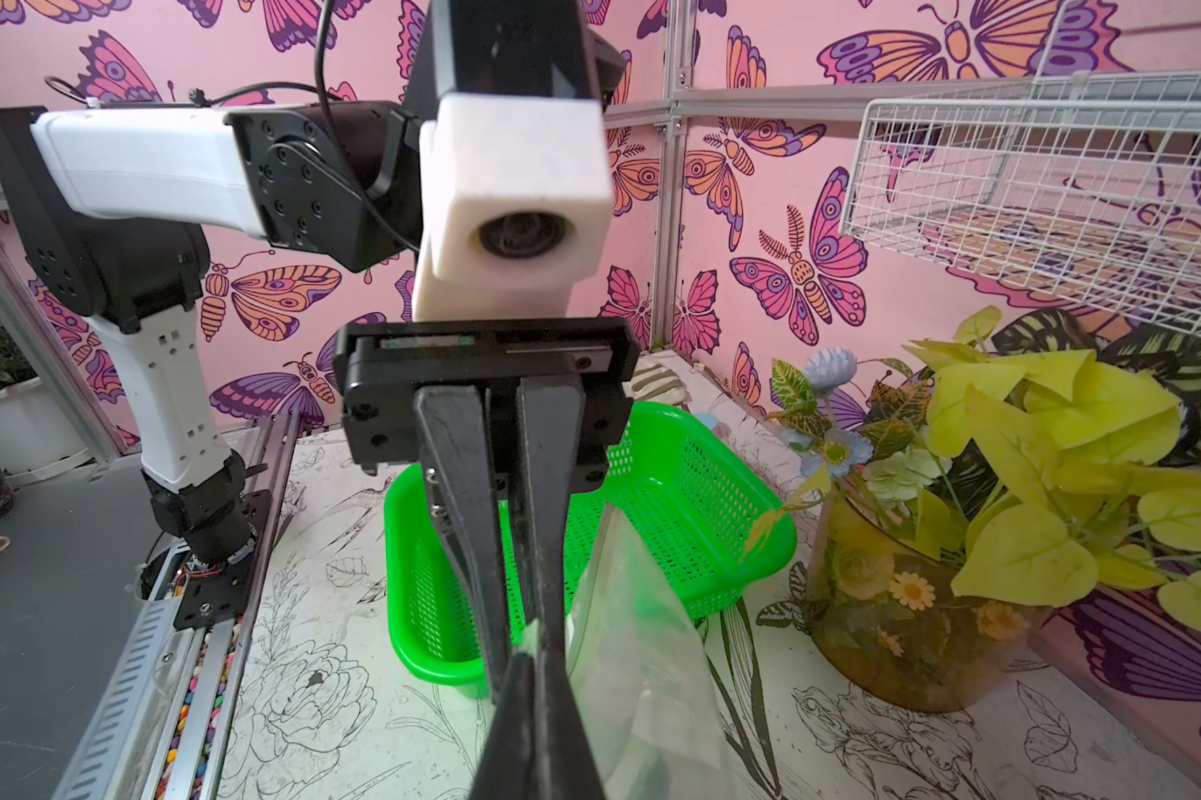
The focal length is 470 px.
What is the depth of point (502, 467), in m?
0.161
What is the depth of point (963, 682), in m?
0.365
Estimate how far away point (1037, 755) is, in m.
0.360
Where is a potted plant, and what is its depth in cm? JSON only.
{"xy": [1015, 482], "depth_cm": 24.3}
